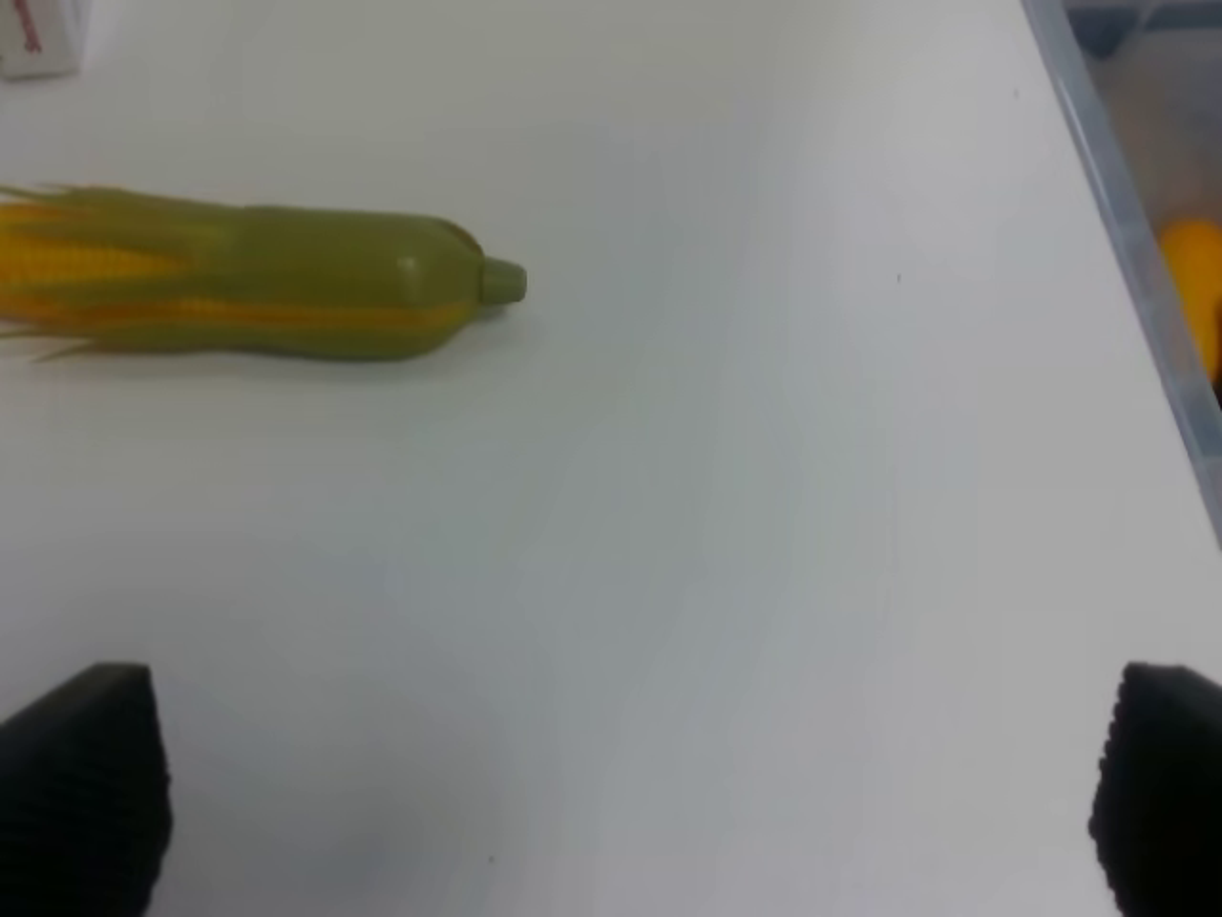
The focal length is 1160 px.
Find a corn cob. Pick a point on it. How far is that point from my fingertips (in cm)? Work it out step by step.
Where the fingertips would meet: pixel (639, 749), depth ≈ 12.0 cm
Corn cob: pixel (251, 281), depth ≈ 38.3 cm
Forward = object depth - fingertip depth = 38.3 - 12.0 = 26.3 cm
Right of the fingertips ≈ -12.2 cm
Down from the fingertips ≈ -8.8 cm
Distance = sqrt(forward^2 + right^2 + down^2) = sqrt(26.3^2 + (-12.2)^2 + (-8.8)^2) = 30.3 cm
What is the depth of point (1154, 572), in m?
0.390
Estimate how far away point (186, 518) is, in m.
0.381
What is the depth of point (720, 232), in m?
0.444
